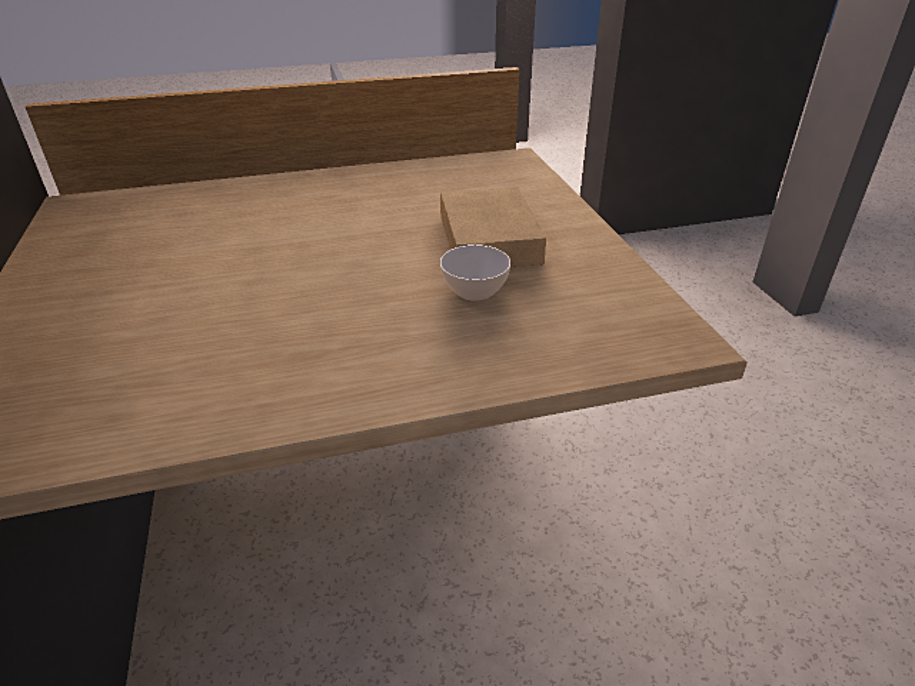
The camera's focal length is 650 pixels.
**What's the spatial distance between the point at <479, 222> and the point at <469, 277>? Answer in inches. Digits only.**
4.3

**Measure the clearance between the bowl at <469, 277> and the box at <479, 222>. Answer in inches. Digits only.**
0.4

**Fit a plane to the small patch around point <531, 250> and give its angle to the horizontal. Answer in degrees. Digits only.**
90

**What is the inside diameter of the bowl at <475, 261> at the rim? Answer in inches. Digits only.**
3.8

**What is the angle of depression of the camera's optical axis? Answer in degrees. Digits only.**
36

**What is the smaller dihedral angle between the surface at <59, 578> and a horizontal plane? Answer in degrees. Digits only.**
90

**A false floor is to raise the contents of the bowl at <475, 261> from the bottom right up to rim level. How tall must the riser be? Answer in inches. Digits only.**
1.7

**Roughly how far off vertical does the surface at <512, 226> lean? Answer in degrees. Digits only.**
90

